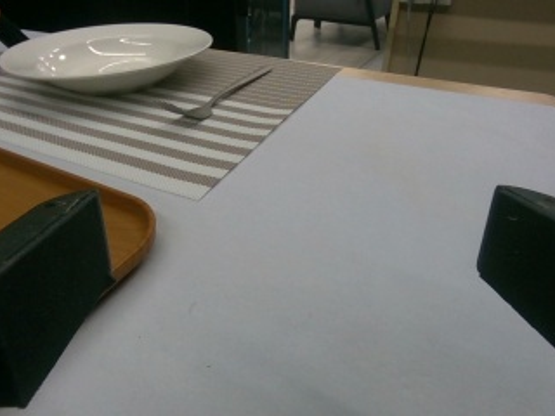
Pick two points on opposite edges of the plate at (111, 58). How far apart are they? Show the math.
Real span ≈ 18.4 cm
Edges: (3, 68), (201, 51)
Apparent span = √((201 - 3)² + (68 - 51)²) = 199 px
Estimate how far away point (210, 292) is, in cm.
17.5
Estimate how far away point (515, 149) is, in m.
0.279
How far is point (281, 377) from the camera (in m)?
0.141
